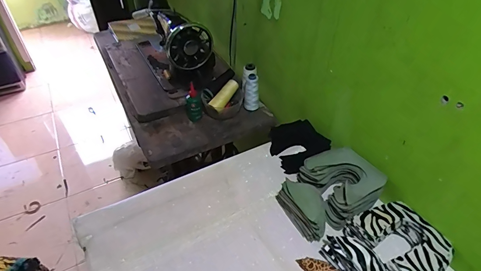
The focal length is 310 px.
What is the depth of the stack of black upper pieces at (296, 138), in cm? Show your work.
Endpoints: (284, 173), (330, 139)
Actual size ~ 14.5 cm
Size in pixels = sqrt((330 - 284)**2 + (173 - 139)**2) = 57 px
Depth = focal length * actual size / size in pixels = 310 * 14.5 / 57 = 78.9 cm
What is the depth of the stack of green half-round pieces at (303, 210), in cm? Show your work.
Endpoints: (285, 179), (324, 233)
Actual size ~ 13.7 cm
Size in pixels = sqrt((324 - 285)**2 + (233 - 179)**2) = 67 px
Depth = focal length * actual size / size in pixels = 310 * 13.7 / 67 = 63.4 cm
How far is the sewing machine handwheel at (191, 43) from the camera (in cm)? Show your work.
Endpoints: (164, 46), (213, 45)
Actual size ~ 13.8 cm
Size in pixels = sqrt((213 - 164)**2 + (46 - 45)**2) = 49 px
Depth = focal length * actual size / size in pixels = 310 * 13.8 / 49 = 87.3 cm
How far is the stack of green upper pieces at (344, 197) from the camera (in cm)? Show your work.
Endpoints: (322, 151), (364, 211)
Actual size ~ 16.1 cm
Size in pixels = sqrt((364 - 322)**2 + (211 - 151)**2) = 73 px
Depth = focal length * actual size / size in pixels = 310 * 16.1 / 73 = 68.4 cm
